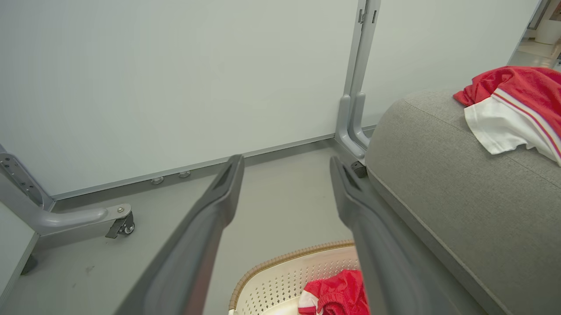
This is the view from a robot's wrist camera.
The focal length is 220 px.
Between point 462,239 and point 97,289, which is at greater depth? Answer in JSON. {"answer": "point 97,289"}
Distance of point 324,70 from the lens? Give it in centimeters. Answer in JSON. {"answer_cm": 68.0}
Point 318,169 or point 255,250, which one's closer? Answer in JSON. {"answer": "point 255,250"}
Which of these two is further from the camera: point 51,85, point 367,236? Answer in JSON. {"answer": "point 51,85"}
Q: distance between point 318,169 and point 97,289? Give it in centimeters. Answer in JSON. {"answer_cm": 69.7}
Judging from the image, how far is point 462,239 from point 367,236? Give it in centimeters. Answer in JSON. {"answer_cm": 47.1}
